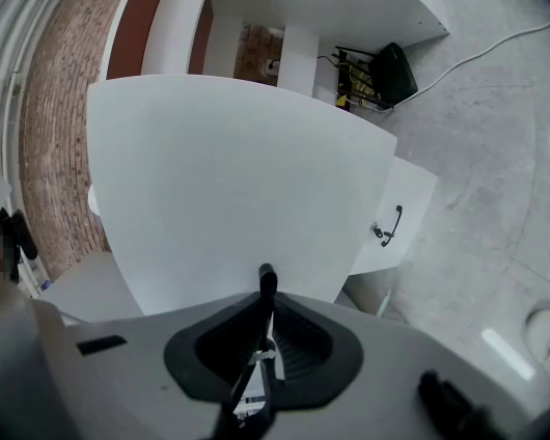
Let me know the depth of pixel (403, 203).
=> 34.4 cm
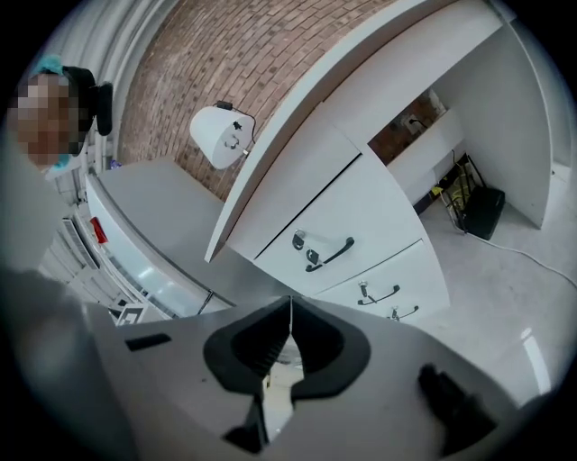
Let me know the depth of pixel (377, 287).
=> 28.5 cm
